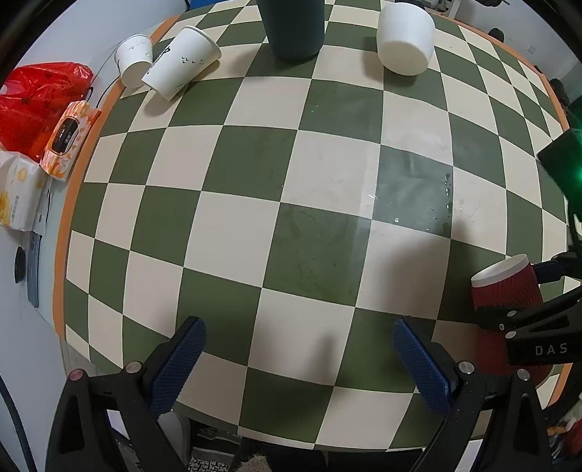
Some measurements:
Which one is less deep in the scene, pixel 430,397 or pixel 174,184? Reply in plain English.

Closer: pixel 430,397

For this image, determine the depth of pixel 128,88. Measure in millimeters. Reply in plain English.

271 millimeters from the camera.

How much deeper does pixel 116,163 sit in the image than pixel 468,255? Measure in millimeters. Reply in plain English.

About 65 millimeters.

Out of pixel 381,243 and pixel 418,343, which is closer in? Reply in plain English.

Pixel 418,343 is in front.

Could you work out the distance between pixel 174,184 and pixel 116,163? Measure in millimeters. Reply in plain English.

The distance is about 124 millimeters.

